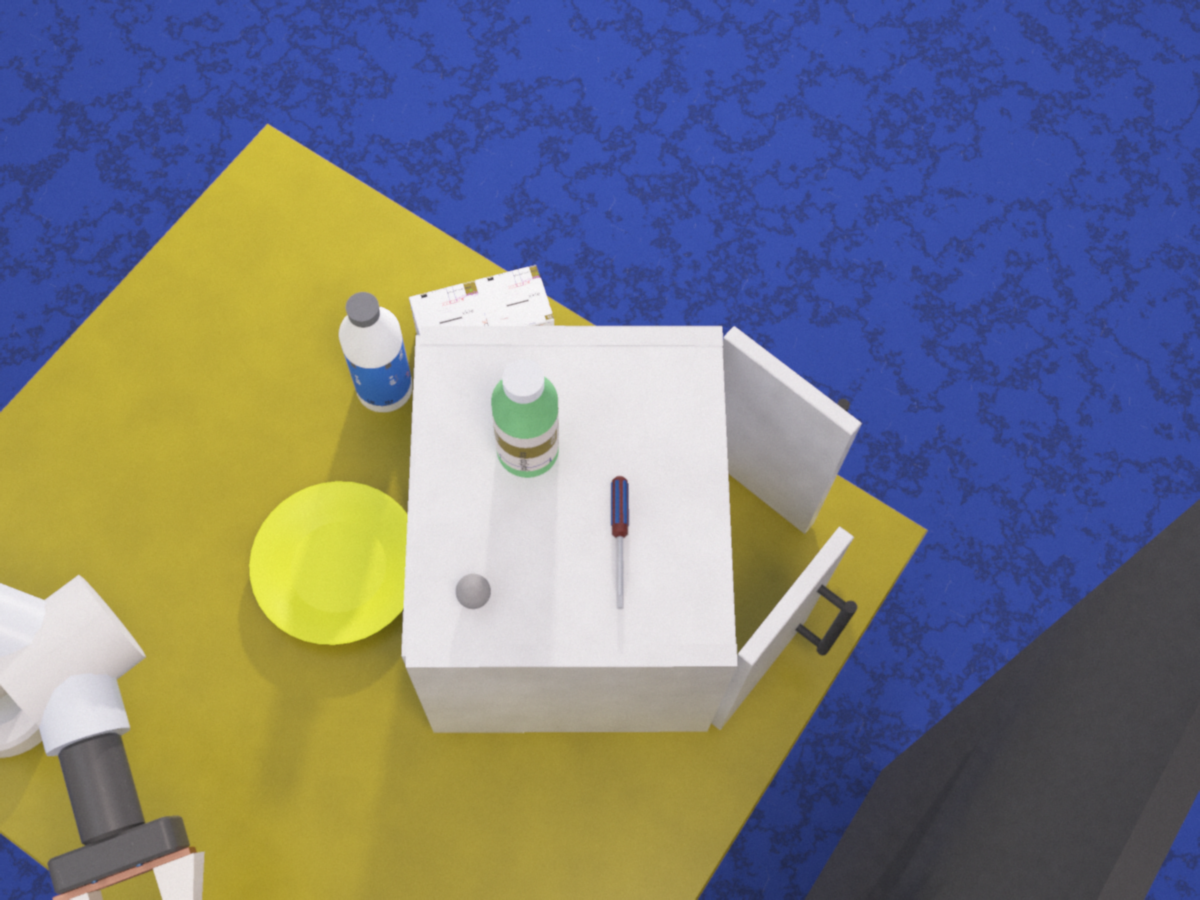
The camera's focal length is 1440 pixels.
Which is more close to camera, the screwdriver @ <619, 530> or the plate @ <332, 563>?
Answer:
The screwdriver.
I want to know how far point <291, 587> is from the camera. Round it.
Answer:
1.4 meters.
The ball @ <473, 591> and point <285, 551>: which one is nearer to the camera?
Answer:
The ball @ <473, 591>.
